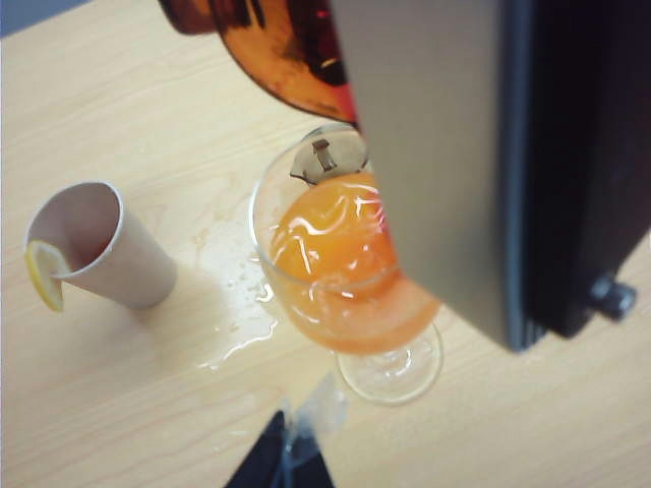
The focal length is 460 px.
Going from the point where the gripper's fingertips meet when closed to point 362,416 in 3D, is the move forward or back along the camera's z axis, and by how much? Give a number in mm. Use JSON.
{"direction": "forward", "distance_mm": 221}

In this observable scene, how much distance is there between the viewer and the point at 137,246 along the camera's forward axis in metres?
0.33

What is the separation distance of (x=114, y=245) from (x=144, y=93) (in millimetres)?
274

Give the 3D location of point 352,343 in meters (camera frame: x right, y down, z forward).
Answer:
(0.007, 0.037, 0.176)

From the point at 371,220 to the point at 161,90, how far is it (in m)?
0.41

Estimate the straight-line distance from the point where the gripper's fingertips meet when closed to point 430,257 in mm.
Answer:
51

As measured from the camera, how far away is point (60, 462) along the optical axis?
342mm

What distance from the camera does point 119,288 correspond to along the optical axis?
34.0 cm

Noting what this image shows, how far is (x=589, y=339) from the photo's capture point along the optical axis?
31.1cm

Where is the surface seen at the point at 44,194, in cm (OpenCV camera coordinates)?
(-29.4, -5.1, 47.1)

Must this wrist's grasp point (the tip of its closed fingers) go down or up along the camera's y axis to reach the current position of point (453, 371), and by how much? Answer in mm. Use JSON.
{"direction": "down", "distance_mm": 49}

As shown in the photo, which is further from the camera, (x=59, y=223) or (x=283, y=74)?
(x=59, y=223)

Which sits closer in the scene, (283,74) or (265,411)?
(283,74)

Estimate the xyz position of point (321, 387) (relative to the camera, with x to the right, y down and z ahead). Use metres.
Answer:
(-0.009, 0.102, 0.329)

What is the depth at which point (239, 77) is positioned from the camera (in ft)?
1.62

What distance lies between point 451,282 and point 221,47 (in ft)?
1.74

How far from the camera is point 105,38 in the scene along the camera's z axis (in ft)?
1.88

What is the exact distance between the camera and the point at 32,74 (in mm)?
569

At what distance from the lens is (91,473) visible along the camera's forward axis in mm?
334

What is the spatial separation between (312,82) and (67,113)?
1.679 feet

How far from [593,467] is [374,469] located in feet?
0.43

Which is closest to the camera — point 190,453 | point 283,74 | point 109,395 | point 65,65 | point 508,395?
point 283,74

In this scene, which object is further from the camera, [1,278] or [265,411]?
[1,278]

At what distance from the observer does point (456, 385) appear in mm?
313

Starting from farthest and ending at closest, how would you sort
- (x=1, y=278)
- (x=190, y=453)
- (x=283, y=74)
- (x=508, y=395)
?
(x=1, y=278) > (x=190, y=453) > (x=508, y=395) > (x=283, y=74)

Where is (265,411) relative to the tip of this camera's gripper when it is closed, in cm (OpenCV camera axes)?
(-3.9, 8.0, 23.5)

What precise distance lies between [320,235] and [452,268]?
13.0 cm
